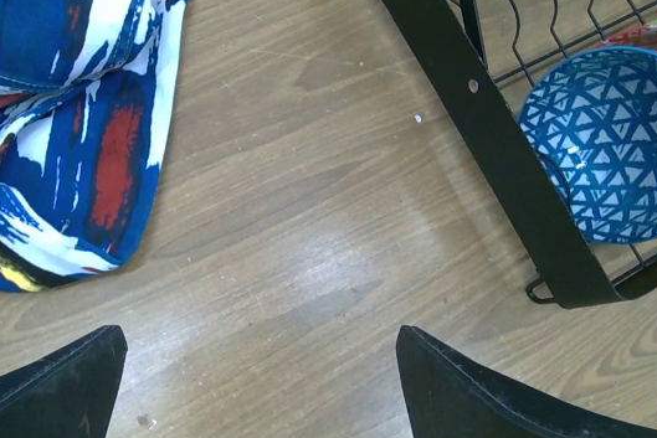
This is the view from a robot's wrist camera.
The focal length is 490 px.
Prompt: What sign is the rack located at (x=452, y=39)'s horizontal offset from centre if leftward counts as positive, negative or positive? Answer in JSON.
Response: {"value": "negative"}

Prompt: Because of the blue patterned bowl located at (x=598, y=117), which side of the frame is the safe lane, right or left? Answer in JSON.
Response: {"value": "left"}

